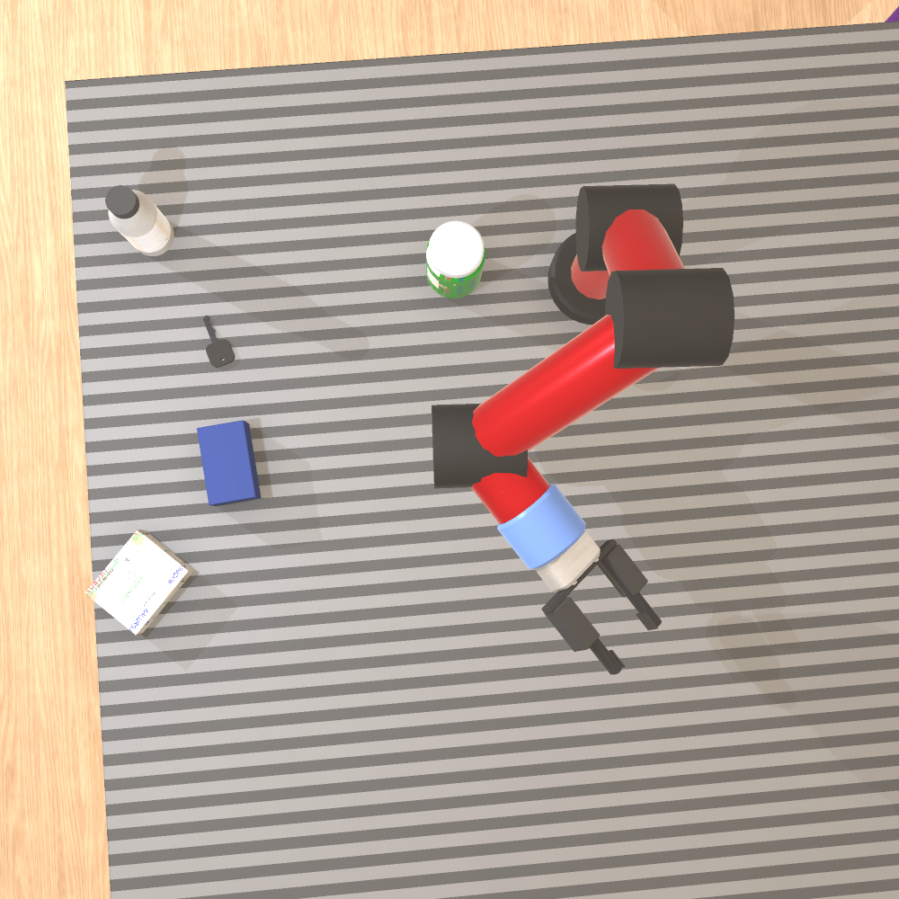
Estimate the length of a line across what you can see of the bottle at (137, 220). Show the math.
Physical size ~ 4.5 cm
Endpoints: (123, 235), (154, 204)
Size in the image = sqrt((154 - 123)**2 + (235 - 204)**2) = 44 px
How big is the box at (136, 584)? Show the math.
Physical size ~ 8.9 cm
Endpoints: (111, 615), (167, 548)
Size in the image = sqrt((167 - 111)**2 + (615 - 548)**2) = 87 px
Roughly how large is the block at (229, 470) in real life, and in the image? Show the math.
Physical size ~ 8.4 cm
Endpoints: (222, 423), (235, 502)
Size in the image = sqrt((235 - 222)**2 + (502 - 423)**2) = 80 px
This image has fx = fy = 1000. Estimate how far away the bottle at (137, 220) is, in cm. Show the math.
Distance from the camera = focal length * physical size / size in the image = 1000 * 4.5 / 44 = 102.3 cm
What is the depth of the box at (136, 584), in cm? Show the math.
Distance from the camera = focal length * physical size / size in the image = 1000 * 8.9 / 87 = 102.3 cm
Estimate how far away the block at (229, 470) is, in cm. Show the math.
Distance from the camera = focal length * physical size / size in the image = 1000 * 8.4 / 80 = 105.0 cm
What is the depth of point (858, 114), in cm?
113.3
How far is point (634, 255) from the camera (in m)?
0.818
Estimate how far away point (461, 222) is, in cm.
101.1
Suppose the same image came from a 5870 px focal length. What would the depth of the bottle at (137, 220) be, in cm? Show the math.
Distance from the camera = focal length * physical size / size in the image = 5870 * 4.5 / 44 = 600.3 cm
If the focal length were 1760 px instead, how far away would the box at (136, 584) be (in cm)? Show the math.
Distance from the camera = focal length * physical size / size in the image = 1760 * 8.9 / 87 = 180.0 cm
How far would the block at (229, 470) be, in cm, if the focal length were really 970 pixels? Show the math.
Distance from the camera = focal length * physical size / size in the image = 970 * 8.4 / 80 = 101.8 cm
